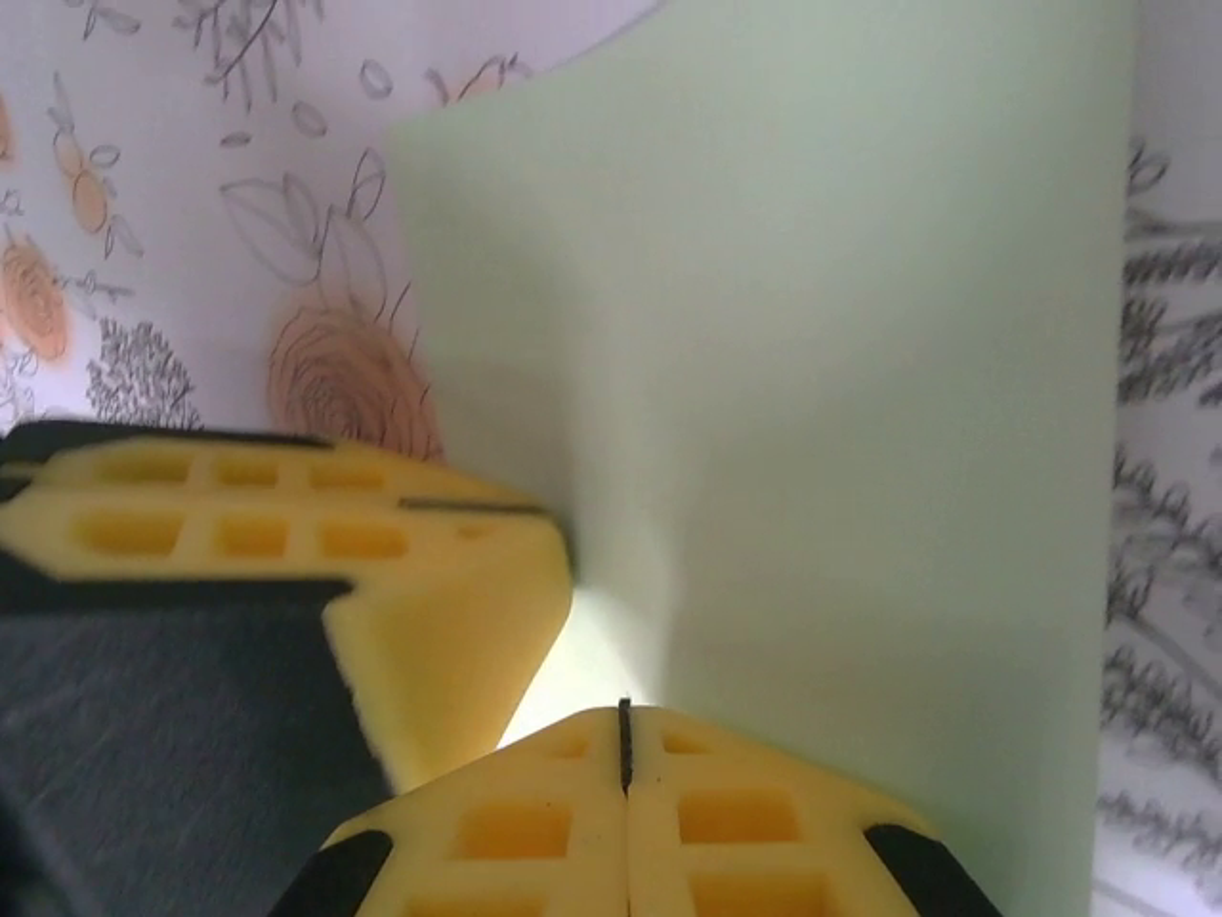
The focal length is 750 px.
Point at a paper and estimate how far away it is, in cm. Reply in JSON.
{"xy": [820, 383], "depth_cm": 8.0}
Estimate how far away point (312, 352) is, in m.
0.127
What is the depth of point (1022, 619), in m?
0.076
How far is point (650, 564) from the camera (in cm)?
10.1
